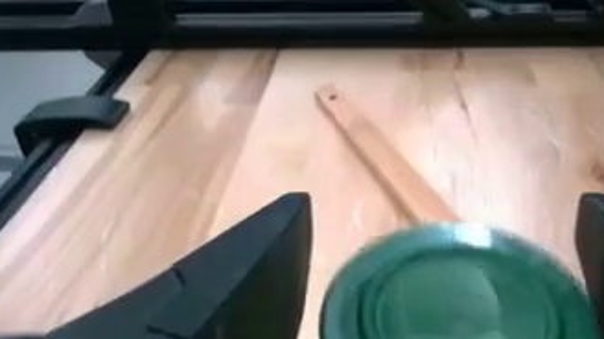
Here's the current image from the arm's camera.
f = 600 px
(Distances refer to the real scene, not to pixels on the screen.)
point (153, 301) distance from point (306, 218): 3 cm
distance camera to point (584, 164): 30 cm
measured distance point (131, 244) to point (89, 166): 8 cm
point-to-point distance point (290, 30)–point (116, 146): 15 cm
distance camera to point (290, 30): 44 cm
point (153, 301) vs point (89, 166) closest: point (153, 301)
estimated depth of point (116, 146): 36 cm
